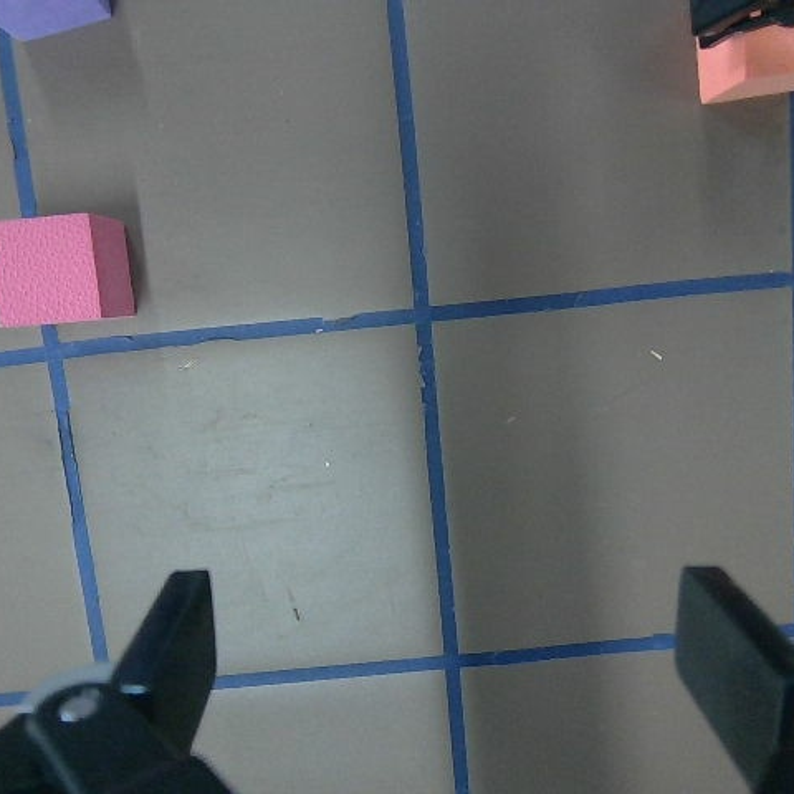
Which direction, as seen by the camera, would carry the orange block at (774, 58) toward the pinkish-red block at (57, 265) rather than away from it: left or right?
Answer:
left
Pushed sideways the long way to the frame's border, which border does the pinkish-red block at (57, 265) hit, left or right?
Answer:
right
